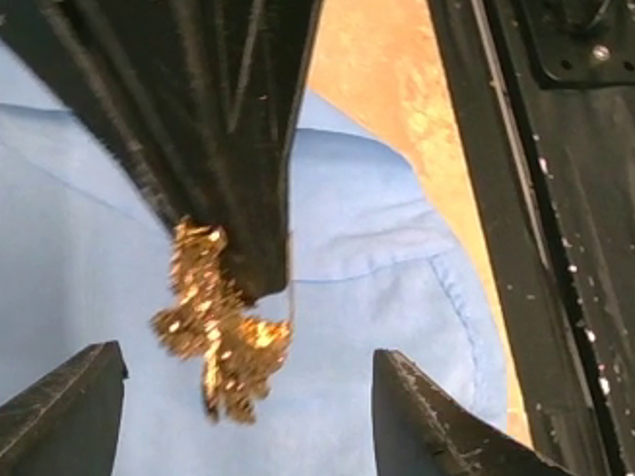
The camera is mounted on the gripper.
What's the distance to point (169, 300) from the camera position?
30.8 cm
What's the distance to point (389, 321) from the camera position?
31.4 cm
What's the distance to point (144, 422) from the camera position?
28.4 cm
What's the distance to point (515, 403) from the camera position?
34.3 cm
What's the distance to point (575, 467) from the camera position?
34.2 cm
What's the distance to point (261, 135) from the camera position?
15.2 cm
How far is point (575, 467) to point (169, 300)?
19.5 cm
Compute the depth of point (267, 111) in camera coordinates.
15.5 cm
